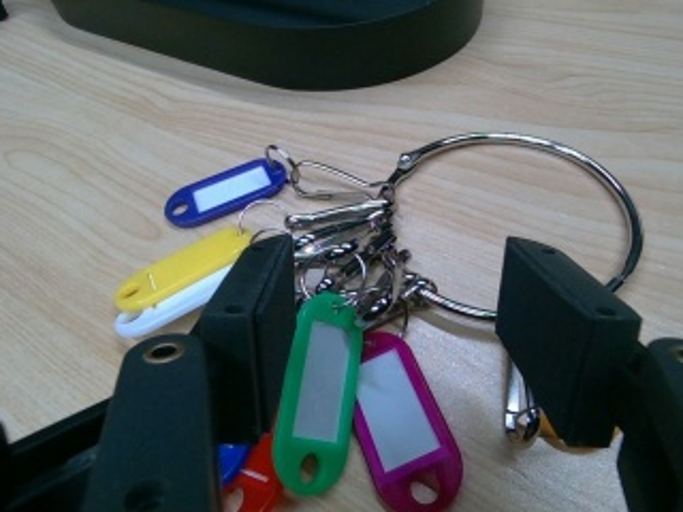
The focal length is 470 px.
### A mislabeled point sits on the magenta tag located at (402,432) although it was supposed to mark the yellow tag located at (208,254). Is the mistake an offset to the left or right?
Right.

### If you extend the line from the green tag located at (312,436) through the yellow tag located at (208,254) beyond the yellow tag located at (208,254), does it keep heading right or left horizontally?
Left.

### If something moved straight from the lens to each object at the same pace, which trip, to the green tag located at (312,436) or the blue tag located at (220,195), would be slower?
The blue tag.

